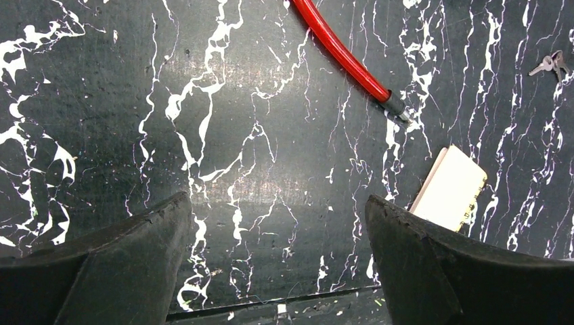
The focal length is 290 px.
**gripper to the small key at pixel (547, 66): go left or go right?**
right

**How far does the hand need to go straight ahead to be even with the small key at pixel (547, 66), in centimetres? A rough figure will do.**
26 cm

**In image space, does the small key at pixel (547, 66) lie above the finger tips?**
yes

